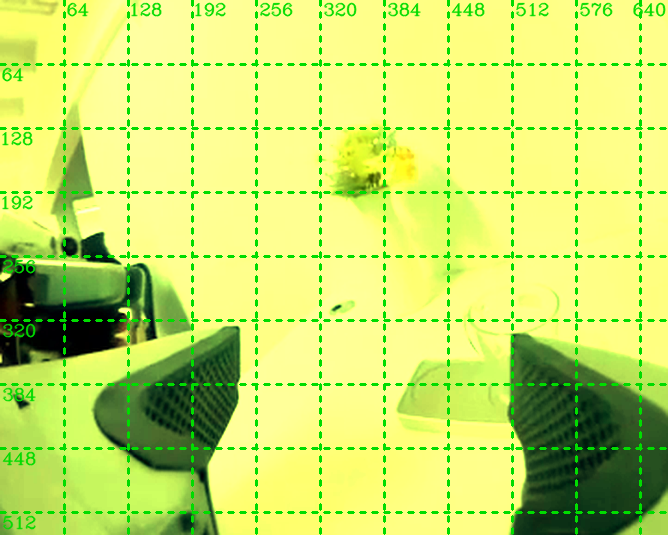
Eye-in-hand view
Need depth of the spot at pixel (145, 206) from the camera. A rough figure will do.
The distance from the camera to the spot at pixel (145, 206) is 114cm.
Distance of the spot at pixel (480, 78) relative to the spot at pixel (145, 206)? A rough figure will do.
Measured in 3D, the distance from the spot at pixel (145, 206) to the spot at pixel (480, 78) is 135cm.
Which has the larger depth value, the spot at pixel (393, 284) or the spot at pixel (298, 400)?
Depth comparison of the spot at pixel (393, 284) and the spot at pixel (298, 400): the farther is the spot at pixel (393, 284).
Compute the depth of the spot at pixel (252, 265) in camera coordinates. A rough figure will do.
The spot at pixel (252, 265) has a depth from the camera of 89cm.
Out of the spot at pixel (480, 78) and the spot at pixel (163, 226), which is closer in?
For the spot at pixel (480, 78) versus the spot at pixel (163, 226), closer to the camera is the spot at pixel (480, 78).
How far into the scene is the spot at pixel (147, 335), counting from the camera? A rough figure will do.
From the viewpoint of this photo, the spot at pixel (147, 335) is 106cm away.
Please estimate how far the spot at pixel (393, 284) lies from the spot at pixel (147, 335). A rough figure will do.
Straight-line distance, the spot at pixel (393, 284) to the spot at pixel (147, 335): 105cm.
